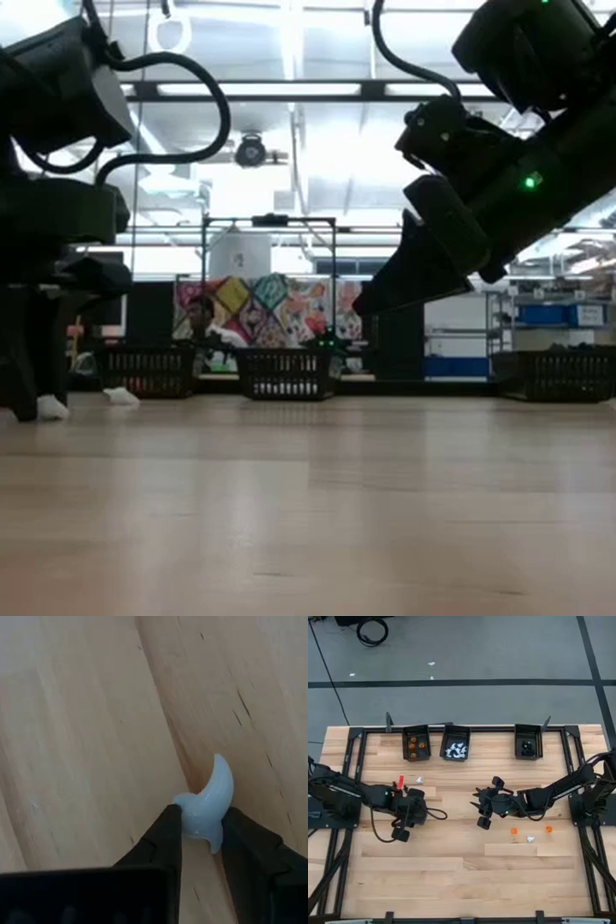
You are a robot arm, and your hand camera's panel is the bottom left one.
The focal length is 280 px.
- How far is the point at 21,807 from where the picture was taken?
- 11.4 cm.
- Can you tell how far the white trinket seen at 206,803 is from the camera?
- 9.4 cm.
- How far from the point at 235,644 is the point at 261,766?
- 4.4 cm.
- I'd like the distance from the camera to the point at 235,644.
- 9.4 cm.
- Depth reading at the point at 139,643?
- 10.1 cm.
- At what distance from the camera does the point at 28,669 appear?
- 11.1 cm.
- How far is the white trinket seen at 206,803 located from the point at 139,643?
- 6.2 cm.
